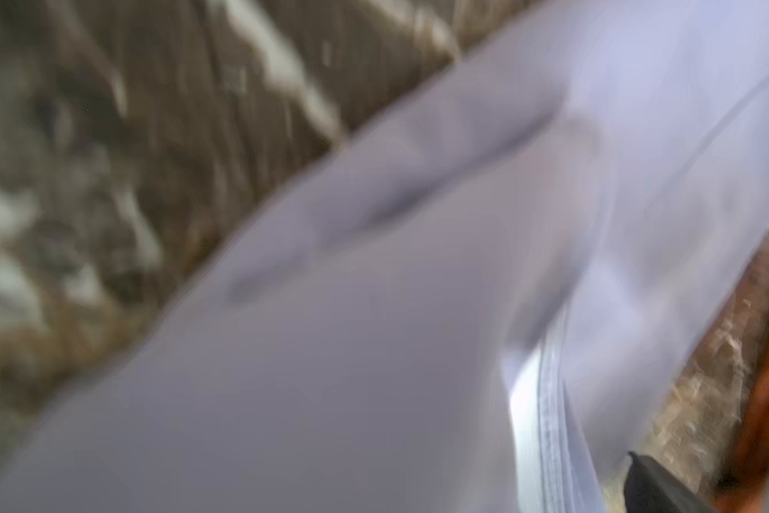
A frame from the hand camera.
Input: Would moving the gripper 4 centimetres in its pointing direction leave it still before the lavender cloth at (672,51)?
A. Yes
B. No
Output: A. Yes
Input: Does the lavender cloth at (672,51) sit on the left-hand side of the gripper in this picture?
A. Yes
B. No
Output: B. No
